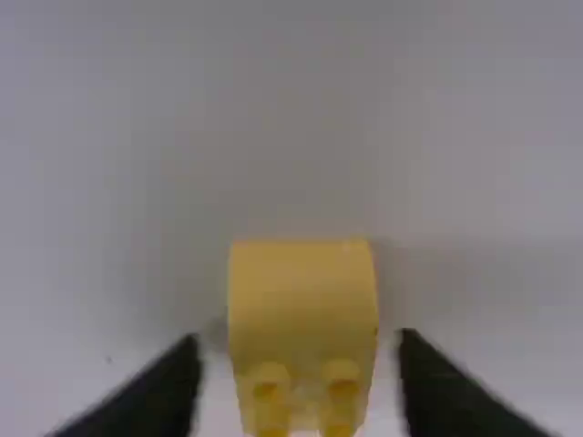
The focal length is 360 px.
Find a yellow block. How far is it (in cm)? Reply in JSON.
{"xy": [302, 304], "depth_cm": 7.4}
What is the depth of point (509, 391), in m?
0.127
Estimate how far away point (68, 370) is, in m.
0.109
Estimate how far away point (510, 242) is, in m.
0.093
